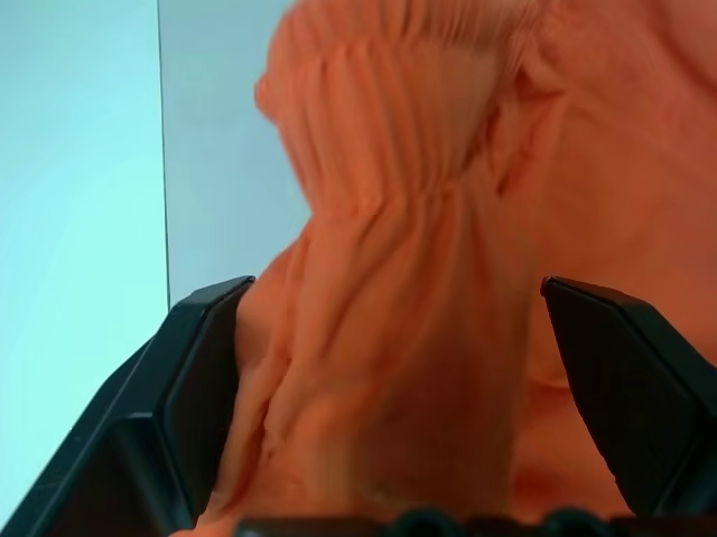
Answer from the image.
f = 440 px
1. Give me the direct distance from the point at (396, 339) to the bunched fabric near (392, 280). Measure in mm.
10 mm
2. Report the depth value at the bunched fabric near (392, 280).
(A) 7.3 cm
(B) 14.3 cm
A
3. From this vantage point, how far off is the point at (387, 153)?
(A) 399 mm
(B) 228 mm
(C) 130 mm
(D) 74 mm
D
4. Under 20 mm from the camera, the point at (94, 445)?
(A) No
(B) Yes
A
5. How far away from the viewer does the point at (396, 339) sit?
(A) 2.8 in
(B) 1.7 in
A
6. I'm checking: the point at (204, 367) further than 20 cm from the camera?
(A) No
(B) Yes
A
